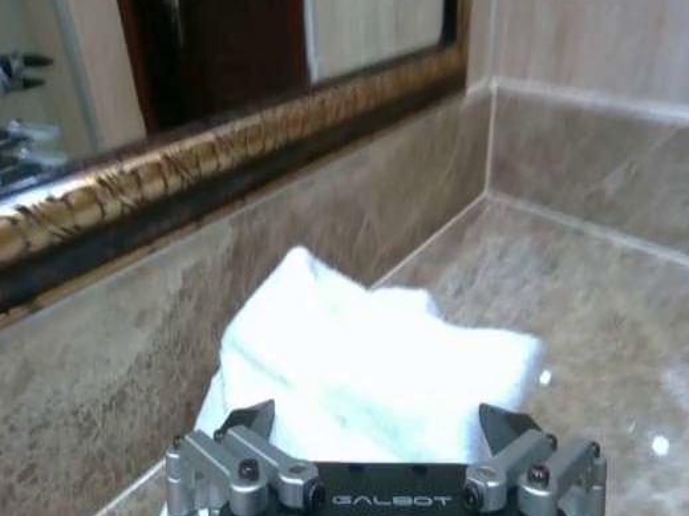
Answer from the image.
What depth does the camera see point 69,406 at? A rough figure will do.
27 centimetres
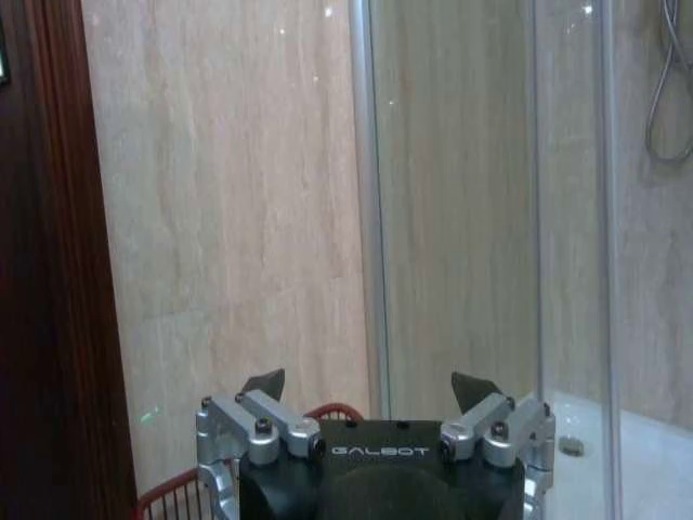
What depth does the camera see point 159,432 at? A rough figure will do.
61 centimetres
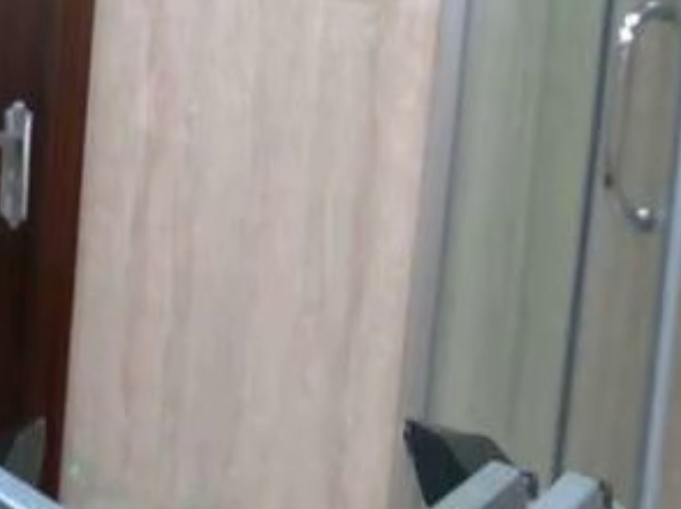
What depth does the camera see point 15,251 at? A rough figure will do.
117 centimetres
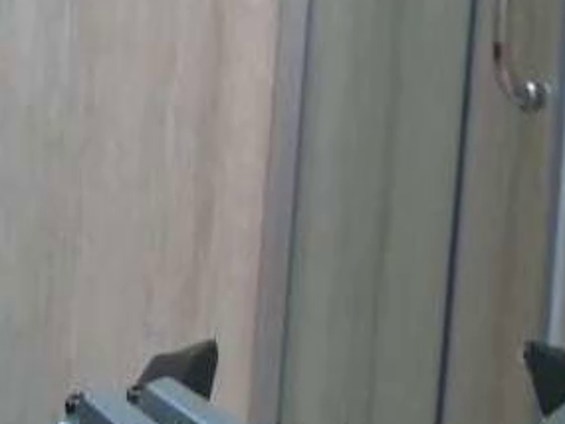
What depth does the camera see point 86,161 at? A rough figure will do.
83 centimetres
